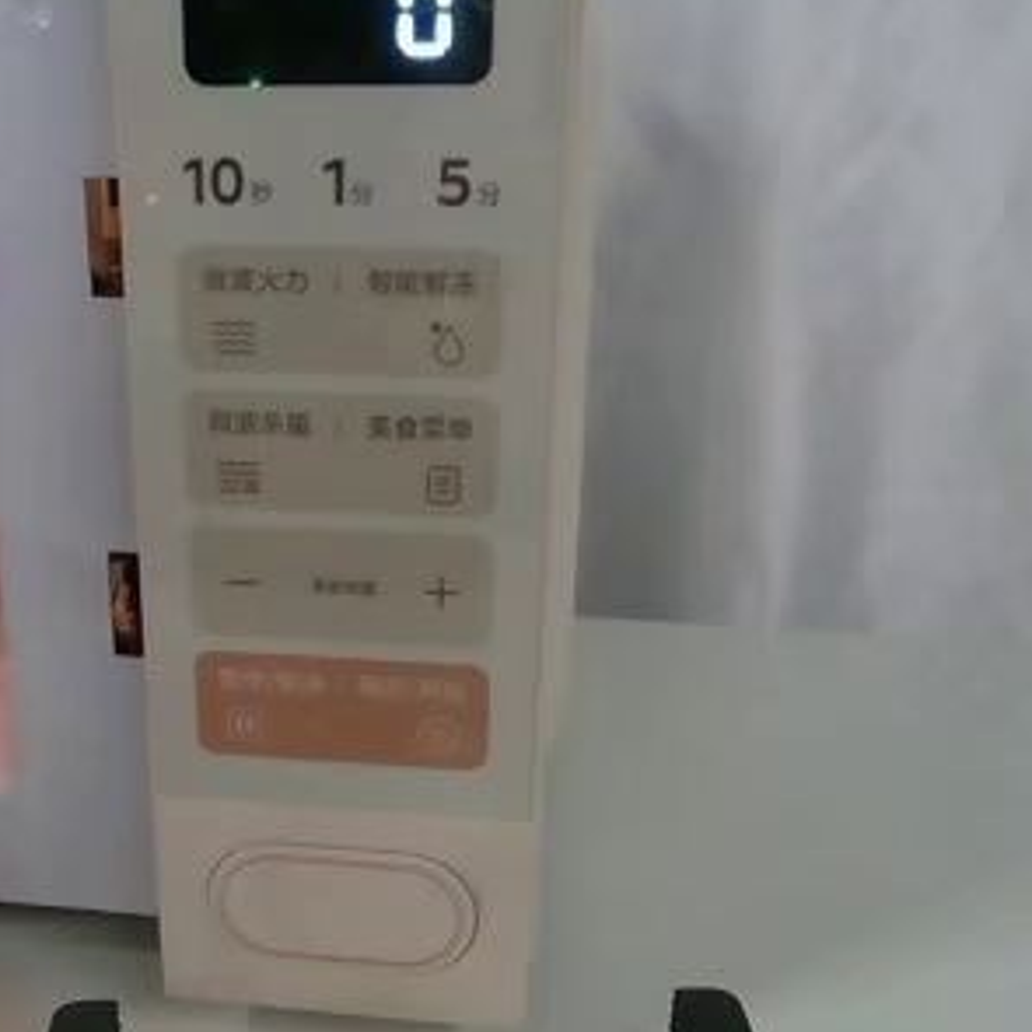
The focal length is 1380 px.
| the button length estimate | 6 cm |
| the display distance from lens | 23 cm |
